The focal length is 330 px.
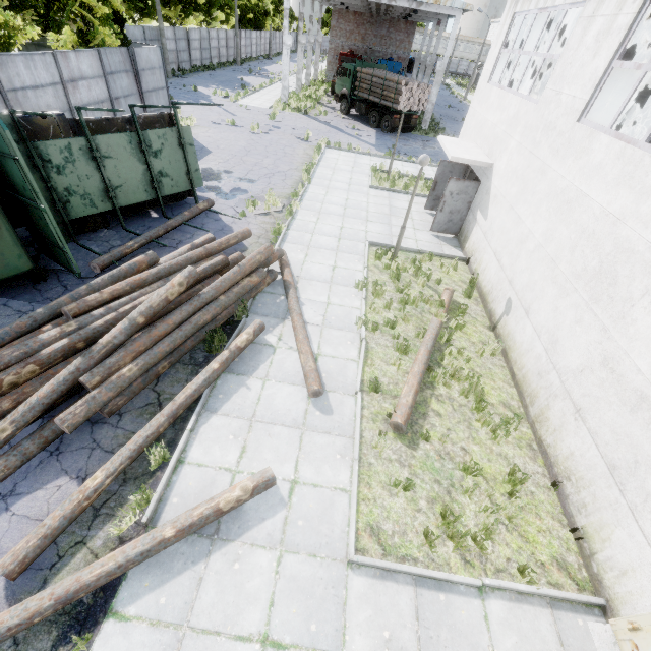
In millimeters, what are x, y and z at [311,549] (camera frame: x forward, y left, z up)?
(4875, 206, -3359)

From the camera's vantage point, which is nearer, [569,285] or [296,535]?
[296,535]

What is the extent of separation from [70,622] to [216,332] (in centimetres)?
524

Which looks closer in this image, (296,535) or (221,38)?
(296,535)

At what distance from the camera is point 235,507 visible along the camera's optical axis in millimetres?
5000

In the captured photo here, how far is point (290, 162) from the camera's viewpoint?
1805 cm

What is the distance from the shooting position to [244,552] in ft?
15.6

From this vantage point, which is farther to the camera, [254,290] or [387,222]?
[387,222]

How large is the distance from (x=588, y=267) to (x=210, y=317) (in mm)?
7805

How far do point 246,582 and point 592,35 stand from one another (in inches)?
496

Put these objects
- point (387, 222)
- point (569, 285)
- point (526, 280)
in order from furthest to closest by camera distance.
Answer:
1. point (387, 222)
2. point (526, 280)
3. point (569, 285)

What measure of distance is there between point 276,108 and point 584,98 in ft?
89.2

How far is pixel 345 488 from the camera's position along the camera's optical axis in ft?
18.3

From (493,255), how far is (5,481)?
40.0 ft

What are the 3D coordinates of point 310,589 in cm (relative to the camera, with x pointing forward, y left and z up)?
(453, 21, -367)

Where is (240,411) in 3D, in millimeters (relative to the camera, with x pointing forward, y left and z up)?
(6410, 1673, -1693)

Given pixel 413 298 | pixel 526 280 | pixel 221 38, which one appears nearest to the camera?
pixel 526 280

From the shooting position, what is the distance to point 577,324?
20.4ft

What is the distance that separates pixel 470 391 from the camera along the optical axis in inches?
283

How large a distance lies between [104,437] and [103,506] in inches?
46.7

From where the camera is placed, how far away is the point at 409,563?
4.91 meters

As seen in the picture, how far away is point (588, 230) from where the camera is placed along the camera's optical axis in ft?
20.9

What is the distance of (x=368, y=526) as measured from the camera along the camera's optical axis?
5.21 meters
